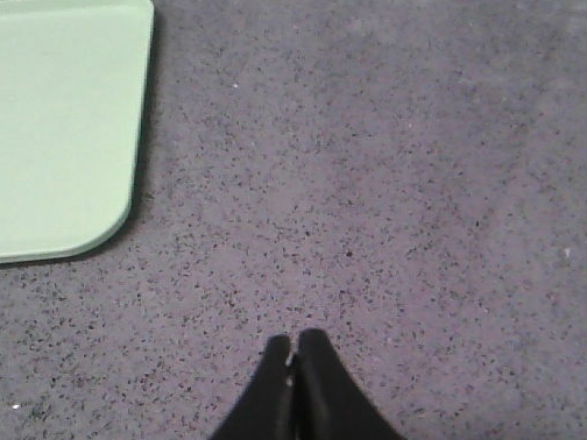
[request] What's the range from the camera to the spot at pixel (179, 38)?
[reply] 444 mm.
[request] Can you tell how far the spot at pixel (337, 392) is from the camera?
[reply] 88 mm.
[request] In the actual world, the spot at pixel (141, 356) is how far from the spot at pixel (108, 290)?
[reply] 45 mm.
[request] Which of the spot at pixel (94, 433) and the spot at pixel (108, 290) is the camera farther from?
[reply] The spot at pixel (108, 290).
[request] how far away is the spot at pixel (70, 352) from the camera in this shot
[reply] 282 mm.
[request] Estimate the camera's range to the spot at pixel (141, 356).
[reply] 278 mm.
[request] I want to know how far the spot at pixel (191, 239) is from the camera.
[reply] 321 mm.
